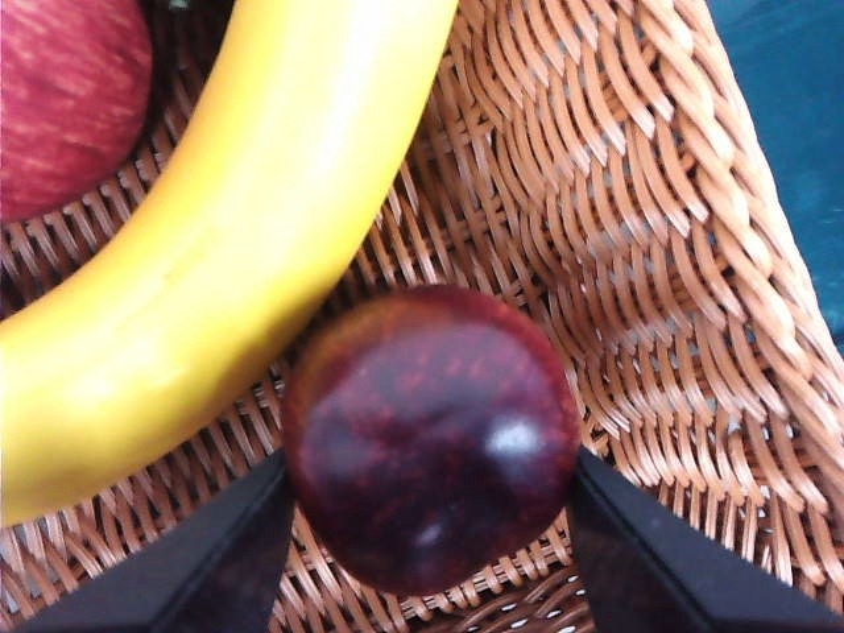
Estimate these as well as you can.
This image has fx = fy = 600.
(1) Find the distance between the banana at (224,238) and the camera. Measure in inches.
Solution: about 4.4 inches
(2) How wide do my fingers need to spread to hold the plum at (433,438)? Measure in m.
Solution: about 0.053 metres
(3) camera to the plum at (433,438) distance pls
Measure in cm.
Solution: about 9.6 centimetres
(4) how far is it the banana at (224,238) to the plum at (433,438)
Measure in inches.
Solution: about 2.1 inches
